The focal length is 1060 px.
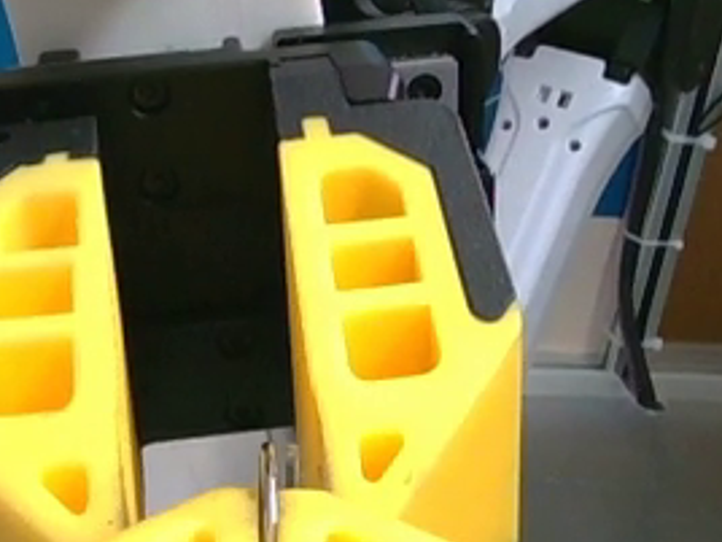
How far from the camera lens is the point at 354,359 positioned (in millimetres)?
122

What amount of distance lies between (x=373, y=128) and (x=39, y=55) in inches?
2.26

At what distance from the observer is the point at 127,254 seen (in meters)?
0.17

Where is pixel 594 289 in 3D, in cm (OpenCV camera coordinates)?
(18.2, 1.3, 86.9)

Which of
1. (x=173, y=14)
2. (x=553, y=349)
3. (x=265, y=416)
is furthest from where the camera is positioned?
(x=553, y=349)

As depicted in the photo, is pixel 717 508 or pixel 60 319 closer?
pixel 60 319

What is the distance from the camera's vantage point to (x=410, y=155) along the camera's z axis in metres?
0.14

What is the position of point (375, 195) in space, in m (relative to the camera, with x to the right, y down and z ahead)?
(0.002, -0.010, 0.139)

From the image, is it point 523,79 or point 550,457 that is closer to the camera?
point 523,79

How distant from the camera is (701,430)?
32.58 inches

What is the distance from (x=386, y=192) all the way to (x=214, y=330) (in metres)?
0.05

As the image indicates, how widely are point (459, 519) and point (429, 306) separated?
2.3 centimetres

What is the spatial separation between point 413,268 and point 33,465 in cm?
5.0

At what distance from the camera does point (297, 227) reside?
130 millimetres

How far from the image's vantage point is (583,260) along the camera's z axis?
0.85 meters

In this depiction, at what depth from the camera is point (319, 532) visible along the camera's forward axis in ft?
0.28

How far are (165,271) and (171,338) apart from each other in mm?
12

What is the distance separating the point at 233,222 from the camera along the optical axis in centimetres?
16.7

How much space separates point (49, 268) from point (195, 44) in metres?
0.05

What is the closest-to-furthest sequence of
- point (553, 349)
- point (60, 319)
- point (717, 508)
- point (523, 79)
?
point (60, 319)
point (523, 79)
point (717, 508)
point (553, 349)

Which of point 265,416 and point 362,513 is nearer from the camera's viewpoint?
point 362,513

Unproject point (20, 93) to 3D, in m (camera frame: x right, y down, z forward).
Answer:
(-0.050, -0.026, 0.150)

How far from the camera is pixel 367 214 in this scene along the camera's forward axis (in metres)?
0.14
